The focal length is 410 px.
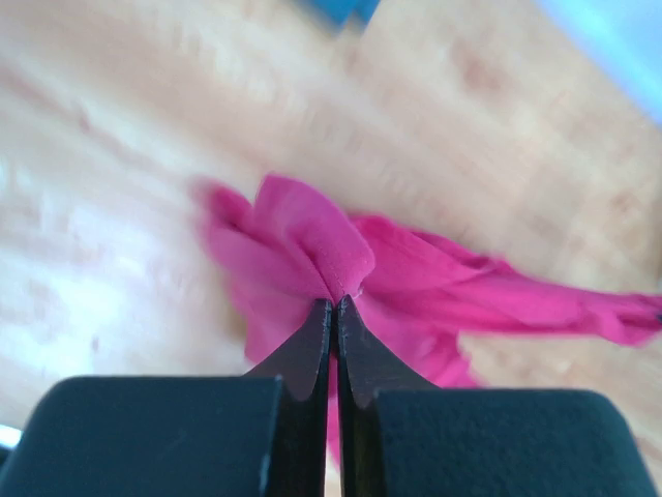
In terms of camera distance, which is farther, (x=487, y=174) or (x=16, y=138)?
(x=487, y=174)

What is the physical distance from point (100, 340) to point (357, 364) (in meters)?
0.347

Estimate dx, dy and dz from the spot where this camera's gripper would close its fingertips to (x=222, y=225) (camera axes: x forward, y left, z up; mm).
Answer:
(234, 108, 45)

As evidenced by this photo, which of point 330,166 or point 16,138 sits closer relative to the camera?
point 16,138

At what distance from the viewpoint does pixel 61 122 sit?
1.116ft

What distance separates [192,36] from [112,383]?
1.375 ft

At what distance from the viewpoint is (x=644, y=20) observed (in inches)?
20.34

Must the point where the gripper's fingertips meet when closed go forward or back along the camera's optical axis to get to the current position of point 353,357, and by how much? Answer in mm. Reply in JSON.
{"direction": "back", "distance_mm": 59}

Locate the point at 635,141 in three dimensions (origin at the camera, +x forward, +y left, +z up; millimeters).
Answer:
(586, -437, 162)

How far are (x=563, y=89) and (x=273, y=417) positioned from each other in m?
0.633

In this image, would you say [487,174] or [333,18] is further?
[487,174]

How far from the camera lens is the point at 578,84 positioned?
0.546 metres

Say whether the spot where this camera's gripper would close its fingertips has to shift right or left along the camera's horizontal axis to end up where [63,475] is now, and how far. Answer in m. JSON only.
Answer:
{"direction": "left", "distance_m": 0.019}

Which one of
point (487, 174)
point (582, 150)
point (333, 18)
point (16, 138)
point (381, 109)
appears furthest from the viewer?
point (582, 150)

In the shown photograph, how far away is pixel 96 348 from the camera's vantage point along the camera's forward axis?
0.352 meters

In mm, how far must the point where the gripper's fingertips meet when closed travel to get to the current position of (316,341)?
50

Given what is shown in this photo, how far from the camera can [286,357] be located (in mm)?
90

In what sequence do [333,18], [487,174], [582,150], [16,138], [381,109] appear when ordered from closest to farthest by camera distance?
[16,138] < [333,18] < [381,109] < [487,174] < [582,150]

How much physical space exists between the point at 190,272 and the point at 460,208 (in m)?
0.312

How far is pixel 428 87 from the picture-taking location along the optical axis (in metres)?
0.464

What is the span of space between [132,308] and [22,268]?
0.091m

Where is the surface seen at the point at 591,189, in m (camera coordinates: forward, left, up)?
(0.557, -0.353, 0.086)

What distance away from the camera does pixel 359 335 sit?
0.103 metres

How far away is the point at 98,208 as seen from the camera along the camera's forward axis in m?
0.351

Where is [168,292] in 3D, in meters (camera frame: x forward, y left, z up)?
(0.372, 0.157, -0.038)

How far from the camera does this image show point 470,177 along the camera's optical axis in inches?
19.15

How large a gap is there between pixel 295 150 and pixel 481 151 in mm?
234
